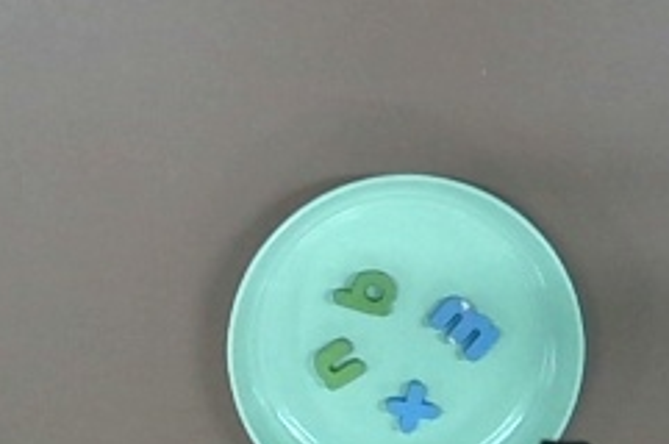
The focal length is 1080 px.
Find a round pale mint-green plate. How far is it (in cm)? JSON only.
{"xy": [434, 234], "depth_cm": 62.3}
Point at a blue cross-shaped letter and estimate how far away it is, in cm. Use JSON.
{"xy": [409, 409], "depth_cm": 62.1}
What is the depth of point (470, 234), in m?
0.62
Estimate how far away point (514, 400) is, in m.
0.62
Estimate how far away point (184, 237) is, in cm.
62.8
